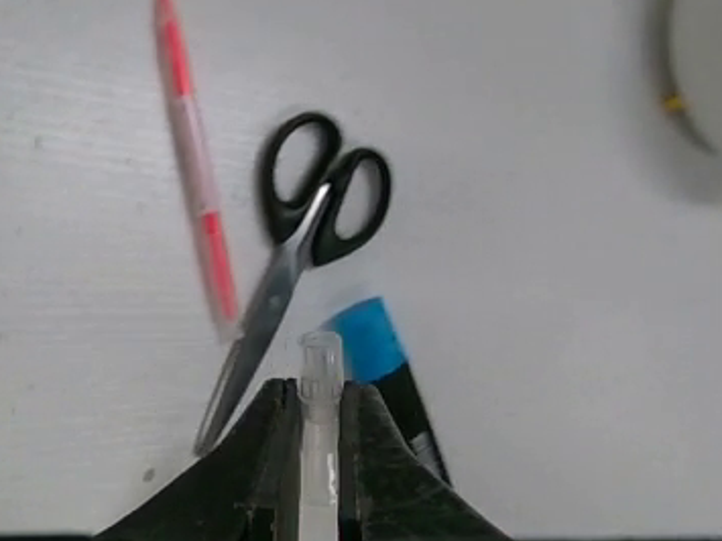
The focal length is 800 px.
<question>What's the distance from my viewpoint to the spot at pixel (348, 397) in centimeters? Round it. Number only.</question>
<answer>13</answer>
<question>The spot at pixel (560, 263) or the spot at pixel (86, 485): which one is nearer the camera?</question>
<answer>spot at pixel (86, 485)</answer>
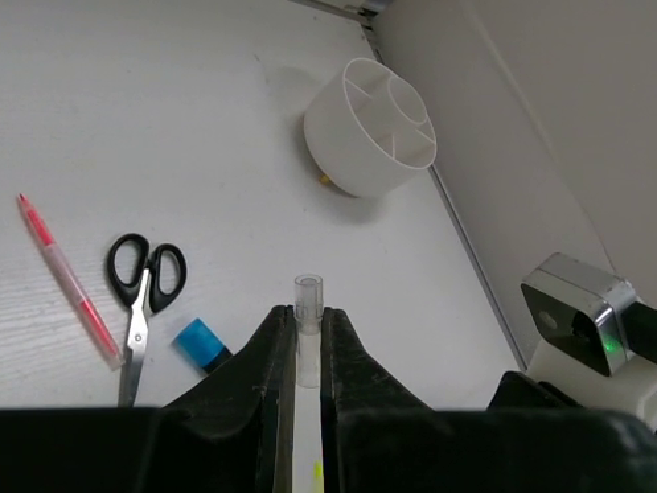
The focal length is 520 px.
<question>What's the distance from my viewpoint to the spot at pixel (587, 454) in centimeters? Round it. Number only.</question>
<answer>3</answer>
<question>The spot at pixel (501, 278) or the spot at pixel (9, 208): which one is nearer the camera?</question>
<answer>spot at pixel (9, 208)</answer>
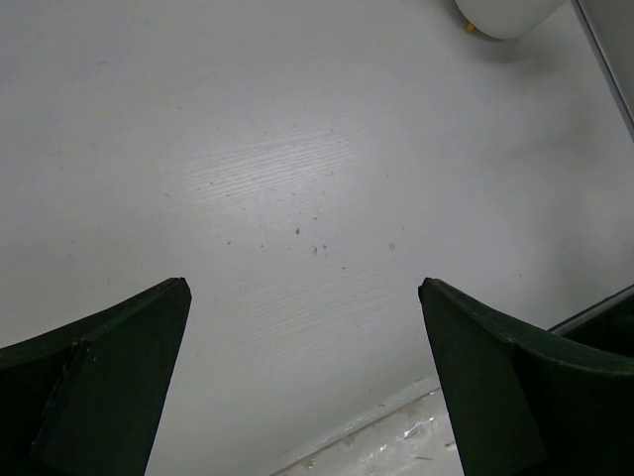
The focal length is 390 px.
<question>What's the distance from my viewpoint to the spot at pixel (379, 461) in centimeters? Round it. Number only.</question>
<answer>38</answer>
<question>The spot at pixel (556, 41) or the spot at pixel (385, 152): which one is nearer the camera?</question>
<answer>spot at pixel (385, 152)</answer>
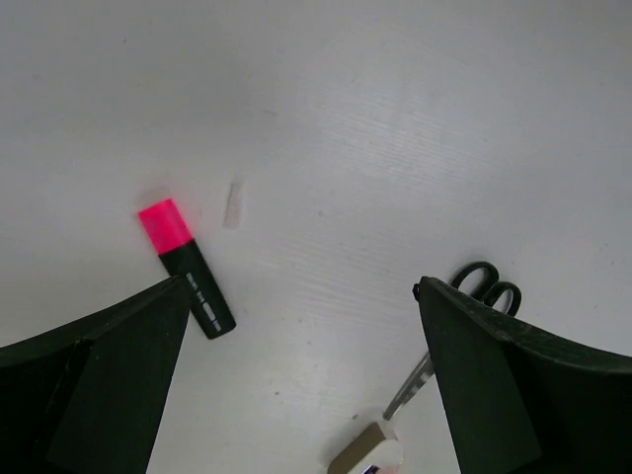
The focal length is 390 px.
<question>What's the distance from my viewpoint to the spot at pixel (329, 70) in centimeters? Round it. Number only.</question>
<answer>28</answer>
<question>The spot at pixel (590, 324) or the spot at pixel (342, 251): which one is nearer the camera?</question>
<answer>spot at pixel (342, 251)</answer>
